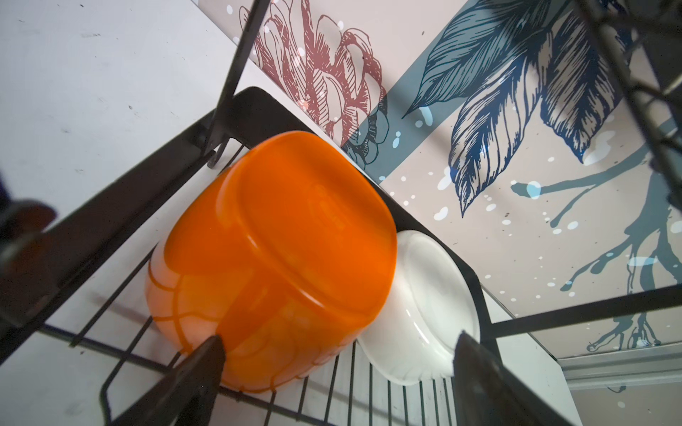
Is the gripper more to the left than the dish rack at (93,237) is?
no

Left or right: where is the white bowl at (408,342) relative to the jaws?
right

Along the gripper frame's vertical axis, how far is the dish rack from where the gripper points?
up by 1.5 inches

